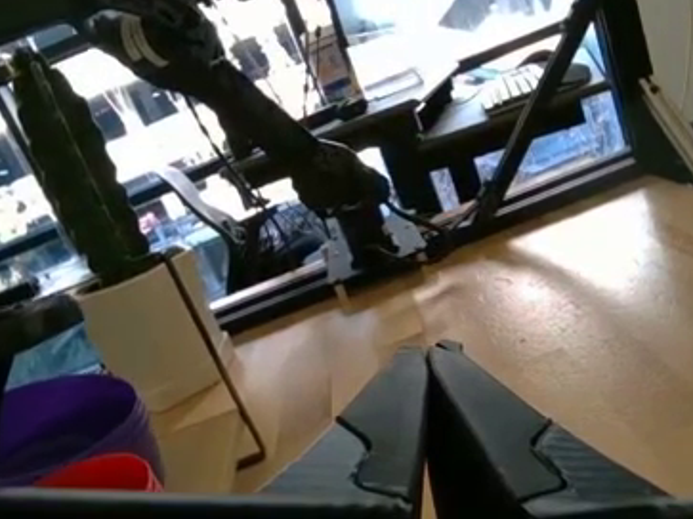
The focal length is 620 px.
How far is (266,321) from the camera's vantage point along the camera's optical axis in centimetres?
77.8

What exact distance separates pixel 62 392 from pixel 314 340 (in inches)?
11.33

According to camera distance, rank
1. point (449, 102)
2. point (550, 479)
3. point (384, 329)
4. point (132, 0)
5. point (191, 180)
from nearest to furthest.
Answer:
point (550, 479) → point (132, 0) → point (384, 329) → point (449, 102) → point (191, 180)

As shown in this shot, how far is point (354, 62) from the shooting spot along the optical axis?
1.41 metres

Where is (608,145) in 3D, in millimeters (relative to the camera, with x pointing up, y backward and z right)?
(148, -791, 341)

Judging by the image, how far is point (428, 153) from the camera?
3.780 ft

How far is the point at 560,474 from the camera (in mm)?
60

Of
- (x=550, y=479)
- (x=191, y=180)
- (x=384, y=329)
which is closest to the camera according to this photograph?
(x=550, y=479)

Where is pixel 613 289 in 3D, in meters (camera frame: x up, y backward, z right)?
(-0.025, -0.521, 0.229)

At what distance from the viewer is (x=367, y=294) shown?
0.74m

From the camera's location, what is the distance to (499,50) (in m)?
2.95

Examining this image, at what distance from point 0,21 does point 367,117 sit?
728 mm

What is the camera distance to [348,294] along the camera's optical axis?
2.501ft

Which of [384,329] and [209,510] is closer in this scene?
[209,510]

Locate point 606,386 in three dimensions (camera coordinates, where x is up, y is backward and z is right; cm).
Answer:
(-8.4, -40.3, 17.3)

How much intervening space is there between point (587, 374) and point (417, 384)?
37.9 cm

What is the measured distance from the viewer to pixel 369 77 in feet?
4.82

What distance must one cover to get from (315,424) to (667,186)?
0.49m

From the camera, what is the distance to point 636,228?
0.62m

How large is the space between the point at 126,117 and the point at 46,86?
8.879ft

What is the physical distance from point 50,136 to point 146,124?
2.69 meters

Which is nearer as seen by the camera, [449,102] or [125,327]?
[125,327]

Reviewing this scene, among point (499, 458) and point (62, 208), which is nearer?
point (499, 458)
